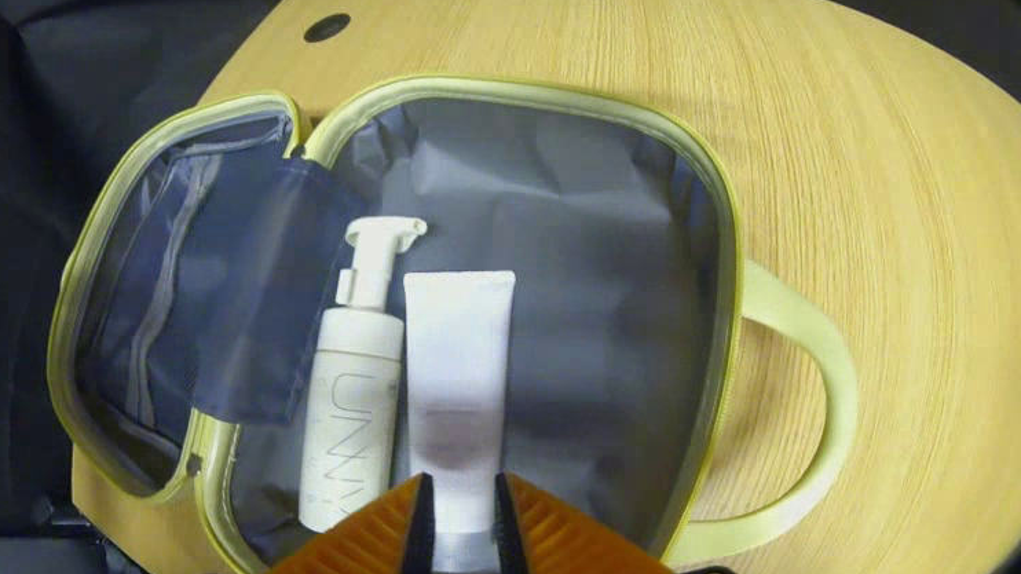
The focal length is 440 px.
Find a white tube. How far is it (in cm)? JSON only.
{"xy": [457, 303], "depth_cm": 22.2}
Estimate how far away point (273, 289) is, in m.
0.208
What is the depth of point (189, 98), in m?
0.603
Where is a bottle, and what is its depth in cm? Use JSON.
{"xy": [354, 381], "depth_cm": 19.3}
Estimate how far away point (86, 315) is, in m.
0.265
